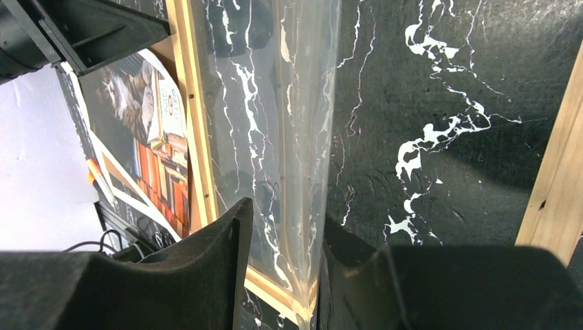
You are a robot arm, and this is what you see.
depth of the surface at 210,270 (m) = 0.08
range to the surface at 251,293 (m) = 0.39
depth to the surface at 454,199 (m) = 0.18
the surface at 360,181 depth value (m) = 0.22
camera-to-surface at 232,138 distance (m) = 0.31
range to the surface at 458,65 (m) = 0.16
3D dist the surface at 144,106 to the surface at 458,65 (m) = 0.40
depth reading for the surface at 144,106 (m) = 0.43
